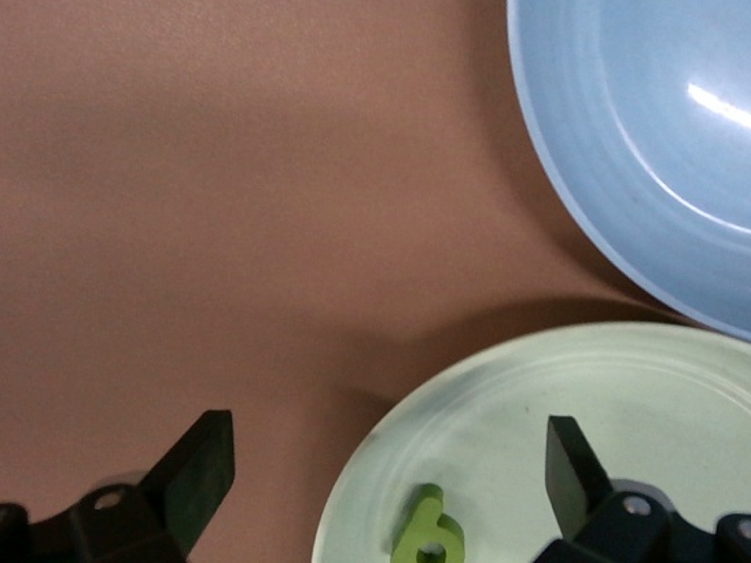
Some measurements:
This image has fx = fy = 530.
The gripper needs to line up with the smooth green plate at x=692, y=412; what side-to-side move does that take?
[1] right by 4 in
[2] left by 4 in
[1]
In the wrist camera, up or down from the end effector centerline, how far is the blue plate at x=684, y=37?
[1] down by 5 in
[2] up by 5 in
[2]
